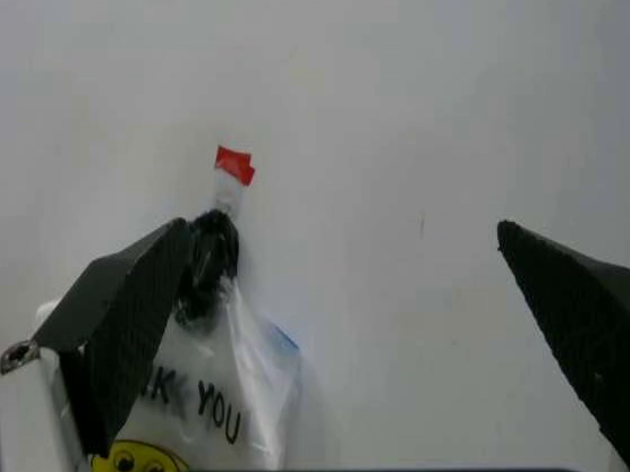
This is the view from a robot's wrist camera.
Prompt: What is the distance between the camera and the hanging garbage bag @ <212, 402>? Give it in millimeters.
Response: Around 438 mm.

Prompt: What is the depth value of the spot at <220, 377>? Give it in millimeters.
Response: Around 438 mm.

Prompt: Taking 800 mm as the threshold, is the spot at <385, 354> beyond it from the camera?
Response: nope

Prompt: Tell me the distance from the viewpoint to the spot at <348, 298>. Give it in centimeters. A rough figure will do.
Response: I'd say 47 cm.

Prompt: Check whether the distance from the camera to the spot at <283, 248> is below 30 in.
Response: yep

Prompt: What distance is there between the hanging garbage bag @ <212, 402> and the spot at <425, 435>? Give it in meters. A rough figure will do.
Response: It's about 0.25 m.

